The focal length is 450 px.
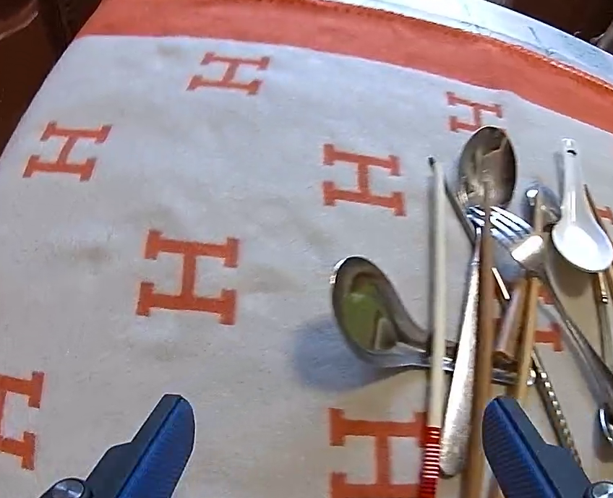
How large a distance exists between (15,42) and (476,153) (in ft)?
1.523

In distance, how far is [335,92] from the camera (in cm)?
28.3

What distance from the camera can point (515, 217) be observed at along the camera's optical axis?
23.5 cm

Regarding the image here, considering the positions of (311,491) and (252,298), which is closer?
(311,491)

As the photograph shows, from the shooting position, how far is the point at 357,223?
0.231 metres

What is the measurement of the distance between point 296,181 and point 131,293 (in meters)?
0.104

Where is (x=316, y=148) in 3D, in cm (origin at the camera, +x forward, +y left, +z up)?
(25.4, -0.5, 5.8)

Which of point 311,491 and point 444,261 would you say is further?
point 444,261

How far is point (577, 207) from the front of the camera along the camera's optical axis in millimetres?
255

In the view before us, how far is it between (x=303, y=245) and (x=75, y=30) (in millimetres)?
517

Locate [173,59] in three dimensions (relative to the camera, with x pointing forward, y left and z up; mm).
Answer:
(280, 93, 132)

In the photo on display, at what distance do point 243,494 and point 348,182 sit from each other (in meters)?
0.167

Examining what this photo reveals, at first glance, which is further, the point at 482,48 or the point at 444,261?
the point at 482,48

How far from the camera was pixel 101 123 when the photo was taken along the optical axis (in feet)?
0.800

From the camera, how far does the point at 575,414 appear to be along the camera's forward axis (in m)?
0.192

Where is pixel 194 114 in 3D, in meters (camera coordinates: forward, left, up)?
(0.255, 0.068, 0.082)

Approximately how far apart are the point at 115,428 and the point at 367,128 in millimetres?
217

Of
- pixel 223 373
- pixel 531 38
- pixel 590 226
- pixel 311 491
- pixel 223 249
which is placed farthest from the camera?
pixel 531 38

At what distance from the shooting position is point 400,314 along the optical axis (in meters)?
0.195

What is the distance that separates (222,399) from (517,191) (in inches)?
8.56

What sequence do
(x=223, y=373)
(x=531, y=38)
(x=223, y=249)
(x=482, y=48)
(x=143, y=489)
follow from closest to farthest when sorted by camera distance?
(x=143, y=489), (x=223, y=373), (x=223, y=249), (x=482, y=48), (x=531, y=38)

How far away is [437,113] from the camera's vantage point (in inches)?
11.35

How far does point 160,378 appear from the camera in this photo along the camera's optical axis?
17.7 centimetres
